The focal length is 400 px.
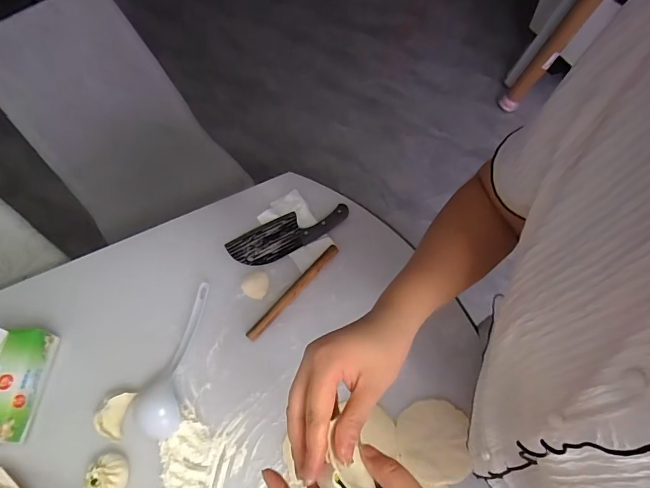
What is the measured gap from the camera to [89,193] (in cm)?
119.6

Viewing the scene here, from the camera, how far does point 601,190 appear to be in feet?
0.812

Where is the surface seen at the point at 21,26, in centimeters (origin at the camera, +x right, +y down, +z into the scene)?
(-81.1, -57.9, 107.7)

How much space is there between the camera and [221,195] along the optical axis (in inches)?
52.27

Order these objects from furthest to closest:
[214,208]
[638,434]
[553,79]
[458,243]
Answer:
[553,79]
[214,208]
[458,243]
[638,434]

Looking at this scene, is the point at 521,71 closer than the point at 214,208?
No

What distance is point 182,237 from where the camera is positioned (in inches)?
32.83

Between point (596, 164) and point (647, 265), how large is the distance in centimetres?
6.8

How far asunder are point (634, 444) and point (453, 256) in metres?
0.197

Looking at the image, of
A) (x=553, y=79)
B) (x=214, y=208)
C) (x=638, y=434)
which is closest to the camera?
(x=638, y=434)

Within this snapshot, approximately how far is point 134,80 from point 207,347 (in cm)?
93.7

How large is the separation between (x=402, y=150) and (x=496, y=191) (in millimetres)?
1667

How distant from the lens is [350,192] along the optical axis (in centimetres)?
199.0

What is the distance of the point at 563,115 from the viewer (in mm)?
283

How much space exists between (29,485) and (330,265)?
587mm

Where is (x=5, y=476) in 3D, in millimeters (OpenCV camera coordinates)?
(-487, 354, 615)

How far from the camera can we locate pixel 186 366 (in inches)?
27.59

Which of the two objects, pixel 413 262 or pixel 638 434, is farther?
pixel 413 262

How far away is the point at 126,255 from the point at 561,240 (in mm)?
783

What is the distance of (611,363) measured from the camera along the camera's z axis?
0.741ft

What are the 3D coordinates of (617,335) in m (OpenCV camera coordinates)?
(0.171, 0.053, 0.235)

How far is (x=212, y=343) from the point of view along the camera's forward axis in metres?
0.714

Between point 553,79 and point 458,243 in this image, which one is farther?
point 553,79
